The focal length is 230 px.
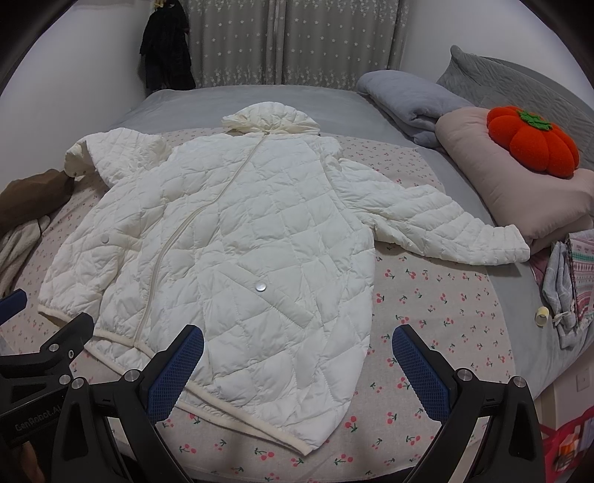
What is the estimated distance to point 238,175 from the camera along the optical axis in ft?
1.204

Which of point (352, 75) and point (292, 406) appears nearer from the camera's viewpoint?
point (292, 406)

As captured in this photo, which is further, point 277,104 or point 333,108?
point 333,108

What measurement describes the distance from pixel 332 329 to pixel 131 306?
0.223 metres

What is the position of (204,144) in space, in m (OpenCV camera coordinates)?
(-0.219, -0.263, 0.455)

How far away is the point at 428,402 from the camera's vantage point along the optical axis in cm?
6.7

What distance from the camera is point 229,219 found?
0.300 metres

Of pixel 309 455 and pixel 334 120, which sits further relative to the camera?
pixel 334 120

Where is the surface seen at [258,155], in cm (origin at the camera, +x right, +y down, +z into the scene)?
(-7.8, -20.1, 41.7)

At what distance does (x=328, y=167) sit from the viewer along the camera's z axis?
0.376m

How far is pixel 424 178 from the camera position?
0.486m

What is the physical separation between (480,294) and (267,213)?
357 millimetres

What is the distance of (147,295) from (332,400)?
0.713ft

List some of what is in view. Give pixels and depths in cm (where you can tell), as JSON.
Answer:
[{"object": "folded grey blanket", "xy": [408, 100], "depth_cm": 61.7}, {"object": "cherry-print cloth", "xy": [427, 316], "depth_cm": 25.8}, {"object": "orange pumpkin cushion", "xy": [531, 141]}, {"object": "white quilted hooded jacket", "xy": [238, 238], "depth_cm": 28.1}, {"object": "curtain", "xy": [232, 46]}]

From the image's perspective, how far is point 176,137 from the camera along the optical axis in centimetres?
54.1

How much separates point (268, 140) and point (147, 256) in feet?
1.195

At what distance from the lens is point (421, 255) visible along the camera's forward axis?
1.047ft

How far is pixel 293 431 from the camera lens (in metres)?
0.152
